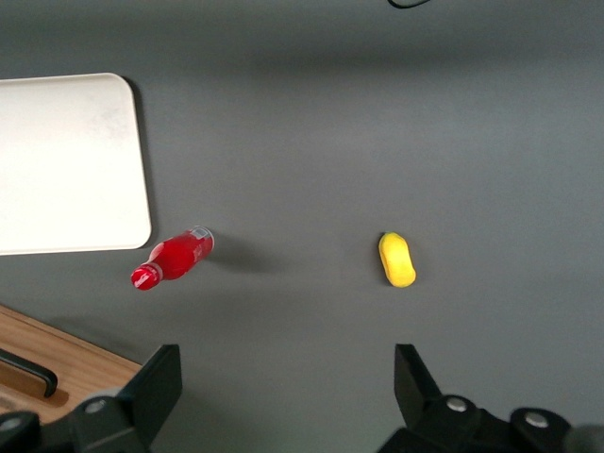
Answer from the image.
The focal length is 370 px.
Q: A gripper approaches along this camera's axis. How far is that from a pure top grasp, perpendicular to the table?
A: 10 deg
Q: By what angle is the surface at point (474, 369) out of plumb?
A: 90 deg
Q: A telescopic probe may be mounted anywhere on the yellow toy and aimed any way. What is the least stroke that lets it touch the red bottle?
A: 25.1 centimetres
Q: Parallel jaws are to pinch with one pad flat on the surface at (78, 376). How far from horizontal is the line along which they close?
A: 12 deg
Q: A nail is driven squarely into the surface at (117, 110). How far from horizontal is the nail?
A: 90 deg
